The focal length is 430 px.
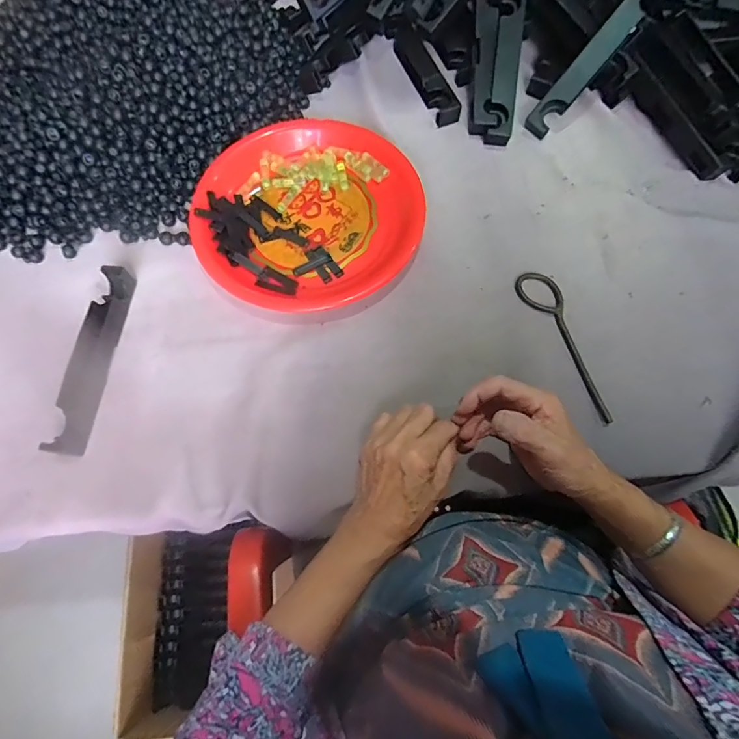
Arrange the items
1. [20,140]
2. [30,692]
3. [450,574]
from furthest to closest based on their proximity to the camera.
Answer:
[30,692] → [20,140] → [450,574]

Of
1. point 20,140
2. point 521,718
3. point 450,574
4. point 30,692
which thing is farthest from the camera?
point 30,692

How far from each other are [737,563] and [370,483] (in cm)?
29.9

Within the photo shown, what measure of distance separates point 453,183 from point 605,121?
223 millimetres

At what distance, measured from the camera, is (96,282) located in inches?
19.30

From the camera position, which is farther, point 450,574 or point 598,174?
point 598,174

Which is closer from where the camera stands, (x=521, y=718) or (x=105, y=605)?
(x=521, y=718)

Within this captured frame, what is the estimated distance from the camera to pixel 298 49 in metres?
0.599

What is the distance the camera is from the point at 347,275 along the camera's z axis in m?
0.484

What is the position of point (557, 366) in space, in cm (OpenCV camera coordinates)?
(19.5, -0.3, 44.7)

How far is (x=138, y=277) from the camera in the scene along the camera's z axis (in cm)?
48.2

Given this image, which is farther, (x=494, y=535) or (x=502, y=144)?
(x=502, y=144)

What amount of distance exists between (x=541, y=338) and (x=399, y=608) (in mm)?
297

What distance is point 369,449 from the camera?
15.14 inches

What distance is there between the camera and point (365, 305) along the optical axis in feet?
1.544

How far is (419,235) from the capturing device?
49.4 cm

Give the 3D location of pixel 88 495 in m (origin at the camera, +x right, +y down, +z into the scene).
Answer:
(-0.267, 0.120, 0.412)

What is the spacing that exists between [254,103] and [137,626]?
2.661 ft

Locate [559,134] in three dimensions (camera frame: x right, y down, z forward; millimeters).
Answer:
(240, -297, 548)

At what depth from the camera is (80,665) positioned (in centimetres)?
101.8

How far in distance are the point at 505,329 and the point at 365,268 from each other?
0.552 ft

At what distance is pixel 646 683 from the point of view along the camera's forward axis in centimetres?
23.0

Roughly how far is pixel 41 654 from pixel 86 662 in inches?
3.84
